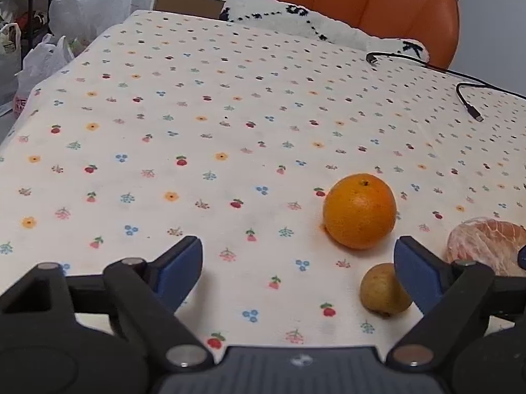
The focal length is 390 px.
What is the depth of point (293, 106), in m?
0.33
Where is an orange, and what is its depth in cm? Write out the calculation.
Position in the image: (360, 208)
Opposite edges: (332, 238), (386, 184)
Size in pixels = sqrt((386 - 332)^2 + (238 - 184)^2) = 76 px
Real size: about 4.2 cm
Distance = focal length * real size / size in pixels = 390 * 4.2 / 76 = 21.6 cm
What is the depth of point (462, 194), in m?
0.29
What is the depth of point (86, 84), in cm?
27.0
